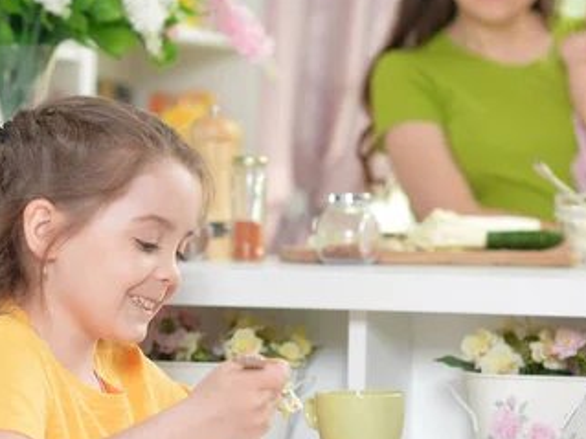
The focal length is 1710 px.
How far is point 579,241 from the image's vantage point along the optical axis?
2.06 m

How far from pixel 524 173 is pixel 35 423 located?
1.99 m

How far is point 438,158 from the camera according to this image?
3194 mm

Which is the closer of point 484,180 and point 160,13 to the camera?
point 160,13

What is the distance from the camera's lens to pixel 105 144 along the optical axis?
1.53m

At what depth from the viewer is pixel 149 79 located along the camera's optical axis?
4.67 metres

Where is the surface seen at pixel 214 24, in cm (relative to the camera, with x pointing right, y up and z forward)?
(-11, 28, 242)

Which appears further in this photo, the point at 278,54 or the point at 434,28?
the point at 278,54

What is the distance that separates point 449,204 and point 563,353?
1.33 meters

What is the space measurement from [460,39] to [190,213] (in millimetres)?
1904

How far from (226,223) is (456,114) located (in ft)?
3.70

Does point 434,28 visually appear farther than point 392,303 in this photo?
Yes

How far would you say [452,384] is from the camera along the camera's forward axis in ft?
6.51

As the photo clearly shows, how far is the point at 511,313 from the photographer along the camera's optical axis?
5.92ft

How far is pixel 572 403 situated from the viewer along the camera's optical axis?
5.99ft

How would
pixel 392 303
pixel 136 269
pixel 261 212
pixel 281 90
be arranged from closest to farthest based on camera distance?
pixel 136 269 → pixel 392 303 → pixel 261 212 → pixel 281 90

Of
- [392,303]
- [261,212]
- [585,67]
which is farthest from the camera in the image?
[585,67]

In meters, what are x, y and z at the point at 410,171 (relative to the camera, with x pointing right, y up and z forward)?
(0.22, 0.09, 3.23)

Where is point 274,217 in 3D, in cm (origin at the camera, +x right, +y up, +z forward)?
(-5, 0, 430)

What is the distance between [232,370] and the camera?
1.40m

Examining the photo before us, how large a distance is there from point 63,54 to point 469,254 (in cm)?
202

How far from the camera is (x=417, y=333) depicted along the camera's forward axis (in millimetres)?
2014

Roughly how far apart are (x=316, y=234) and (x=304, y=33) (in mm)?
2307
